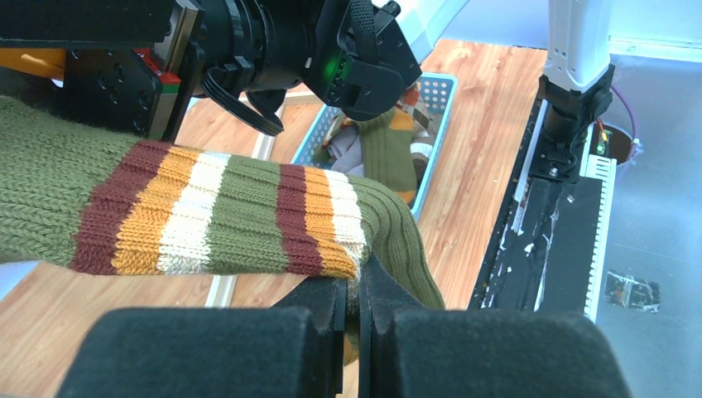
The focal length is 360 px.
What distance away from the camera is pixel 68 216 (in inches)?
3.64

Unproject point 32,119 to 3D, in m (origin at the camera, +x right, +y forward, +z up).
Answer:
(-0.100, 0.109, 0.026)

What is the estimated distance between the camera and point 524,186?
559 millimetres

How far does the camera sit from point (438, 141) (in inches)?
20.86

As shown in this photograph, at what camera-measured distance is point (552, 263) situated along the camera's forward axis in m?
0.480

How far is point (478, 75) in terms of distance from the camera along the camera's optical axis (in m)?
0.723

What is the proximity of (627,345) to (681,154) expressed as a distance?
329 millimetres

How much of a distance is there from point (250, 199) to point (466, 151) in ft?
1.827

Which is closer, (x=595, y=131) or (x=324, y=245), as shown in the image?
(x=324, y=245)

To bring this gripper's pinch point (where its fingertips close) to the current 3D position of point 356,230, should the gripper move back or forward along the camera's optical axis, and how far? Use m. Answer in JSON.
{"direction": "back", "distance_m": 0.028}

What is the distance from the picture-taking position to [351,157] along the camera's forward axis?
562mm

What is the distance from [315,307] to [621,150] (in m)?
0.657

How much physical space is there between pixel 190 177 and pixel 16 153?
0.147 feet

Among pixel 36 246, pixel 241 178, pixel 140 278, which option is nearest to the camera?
pixel 36 246

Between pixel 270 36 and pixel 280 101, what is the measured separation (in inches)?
2.52

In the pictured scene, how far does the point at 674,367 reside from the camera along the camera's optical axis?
392 mm

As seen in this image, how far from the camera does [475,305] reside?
1.541 feet

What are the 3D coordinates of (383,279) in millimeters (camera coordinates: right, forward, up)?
(7, 100, -21)

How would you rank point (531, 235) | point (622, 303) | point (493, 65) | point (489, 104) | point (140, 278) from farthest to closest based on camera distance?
point (493, 65), point (489, 104), point (140, 278), point (531, 235), point (622, 303)

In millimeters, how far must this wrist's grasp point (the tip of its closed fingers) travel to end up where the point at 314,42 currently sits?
140

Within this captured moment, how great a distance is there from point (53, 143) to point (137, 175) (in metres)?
0.025

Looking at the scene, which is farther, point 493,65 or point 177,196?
point 493,65

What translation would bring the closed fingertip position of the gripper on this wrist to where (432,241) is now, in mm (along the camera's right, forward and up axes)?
(112, 381, -39)

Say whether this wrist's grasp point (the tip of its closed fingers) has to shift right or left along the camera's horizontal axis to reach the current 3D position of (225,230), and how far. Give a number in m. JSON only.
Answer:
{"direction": "left", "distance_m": 0.038}

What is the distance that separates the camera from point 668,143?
558 mm

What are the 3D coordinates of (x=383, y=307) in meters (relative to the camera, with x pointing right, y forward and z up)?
(0.006, 0.081, -0.024)
